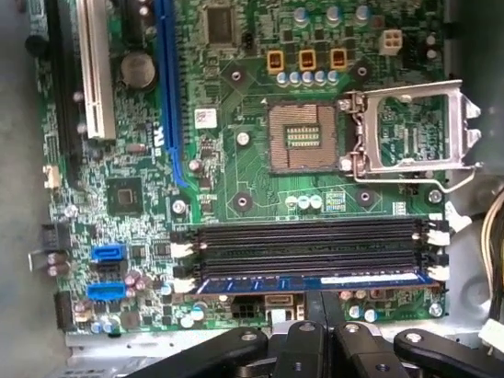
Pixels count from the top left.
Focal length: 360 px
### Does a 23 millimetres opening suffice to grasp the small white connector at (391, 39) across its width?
yes

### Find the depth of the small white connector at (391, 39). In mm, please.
about 201 millimetres

